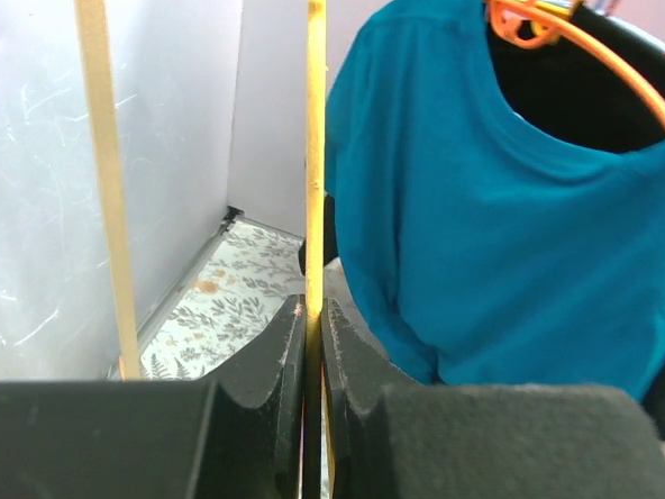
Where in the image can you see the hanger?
(316,150)

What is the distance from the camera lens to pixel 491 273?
0.396 m

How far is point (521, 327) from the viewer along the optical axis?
0.372 metres

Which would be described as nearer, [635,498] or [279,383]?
[635,498]

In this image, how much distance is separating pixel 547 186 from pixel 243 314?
501mm

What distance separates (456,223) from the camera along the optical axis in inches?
16.28

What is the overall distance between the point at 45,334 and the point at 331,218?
0.356 m

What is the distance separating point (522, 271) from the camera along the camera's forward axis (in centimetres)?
36.9

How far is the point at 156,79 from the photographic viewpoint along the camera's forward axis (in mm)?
516

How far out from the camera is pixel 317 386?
4.61 inches

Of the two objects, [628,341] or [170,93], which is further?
[170,93]

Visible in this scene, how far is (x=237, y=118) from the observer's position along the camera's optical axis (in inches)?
30.81

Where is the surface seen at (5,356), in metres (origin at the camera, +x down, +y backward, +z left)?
(0.102, -0.403, 0.312)

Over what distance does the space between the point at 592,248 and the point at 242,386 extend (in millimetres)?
316

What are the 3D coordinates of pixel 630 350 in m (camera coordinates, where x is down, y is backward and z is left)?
(0.070, -0.309, -0.207)

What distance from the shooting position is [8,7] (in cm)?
30.3

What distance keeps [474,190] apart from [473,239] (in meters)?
0.046

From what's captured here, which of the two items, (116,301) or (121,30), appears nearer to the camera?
(116,301)

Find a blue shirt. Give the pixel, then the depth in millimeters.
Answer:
(494,239), 376 millimeters
